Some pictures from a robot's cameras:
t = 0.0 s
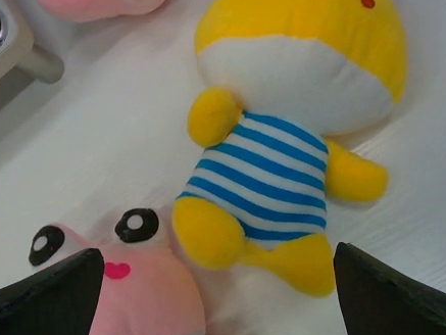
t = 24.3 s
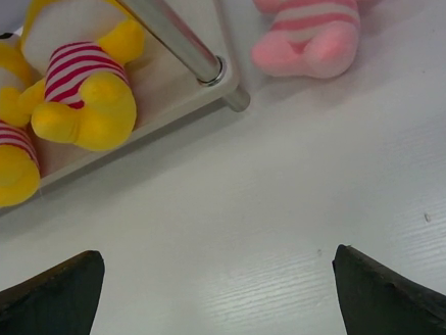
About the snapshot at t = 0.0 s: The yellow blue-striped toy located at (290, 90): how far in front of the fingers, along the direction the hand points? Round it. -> About 9 cm.
